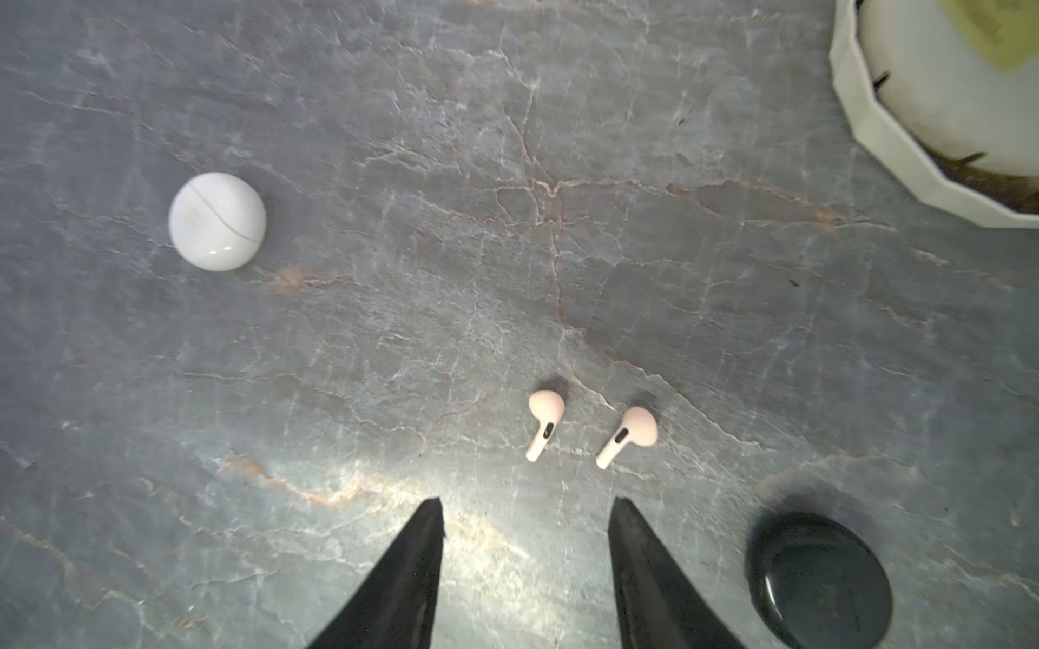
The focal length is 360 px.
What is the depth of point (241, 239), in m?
0.192
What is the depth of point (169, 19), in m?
0.229
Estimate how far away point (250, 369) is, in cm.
20.5
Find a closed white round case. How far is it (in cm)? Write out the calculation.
Location: (217, 221)
Edges: (168, 217), (266, 226)
Apparent span = sqrt((266 - 168)^2 + (226 - 217)^2) = 98 px
Physical span: about 5.1 cm
Depth = focal length * physical span / apparent span = 360 * 5.1 / 98 = 18.7 cm
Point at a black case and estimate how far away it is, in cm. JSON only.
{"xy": [818, 578], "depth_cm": 14.1}
